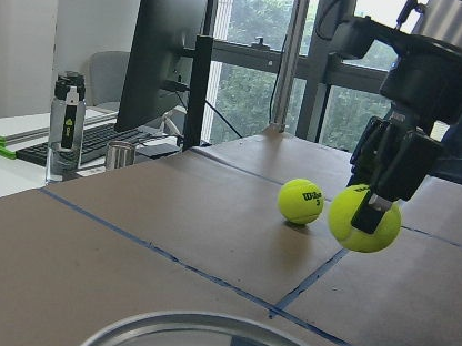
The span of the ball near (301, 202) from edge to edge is 6.4 centimeters.
